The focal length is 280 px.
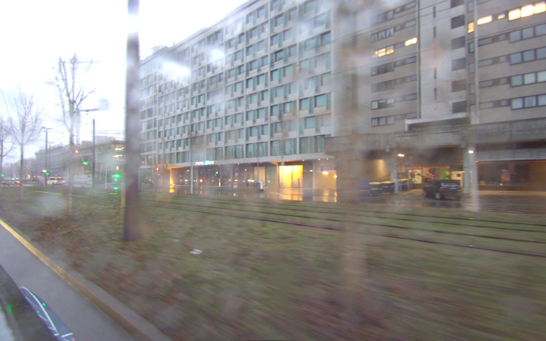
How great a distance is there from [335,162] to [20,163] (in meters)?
34.0

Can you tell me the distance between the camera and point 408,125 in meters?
37.5

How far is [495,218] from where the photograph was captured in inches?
371

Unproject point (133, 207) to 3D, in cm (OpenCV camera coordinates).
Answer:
(-633, 174, 1332)

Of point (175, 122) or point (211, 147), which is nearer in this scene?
point (211, 147)

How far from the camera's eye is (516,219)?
9131 mm

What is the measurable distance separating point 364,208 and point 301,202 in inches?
202

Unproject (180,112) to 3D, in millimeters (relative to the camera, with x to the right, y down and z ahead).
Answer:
(-19914, -12617, 64263)

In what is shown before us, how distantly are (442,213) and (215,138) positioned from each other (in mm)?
48440

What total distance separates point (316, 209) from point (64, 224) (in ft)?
29.5

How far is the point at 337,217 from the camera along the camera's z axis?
9.83 metres

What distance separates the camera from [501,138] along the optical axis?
25613mm

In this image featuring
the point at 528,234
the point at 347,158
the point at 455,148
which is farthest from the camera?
the point at 347,158

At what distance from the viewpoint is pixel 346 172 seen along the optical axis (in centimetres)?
4011

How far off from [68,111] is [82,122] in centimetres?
88

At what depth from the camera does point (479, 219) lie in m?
9.18

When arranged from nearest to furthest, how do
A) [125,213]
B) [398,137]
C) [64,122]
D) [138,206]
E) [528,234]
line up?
[528,234] → [64,122] → [125,213] → [138,206] → [398,137]

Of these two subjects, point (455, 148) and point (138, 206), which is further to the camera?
point (455, 148)

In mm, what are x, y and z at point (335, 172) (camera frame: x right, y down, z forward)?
(9643, 420, 40838)

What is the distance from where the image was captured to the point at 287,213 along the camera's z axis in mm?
10738

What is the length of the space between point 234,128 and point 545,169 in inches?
1659

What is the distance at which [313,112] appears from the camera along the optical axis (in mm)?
40565

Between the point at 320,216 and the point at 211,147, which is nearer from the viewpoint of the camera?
the point at 320,216
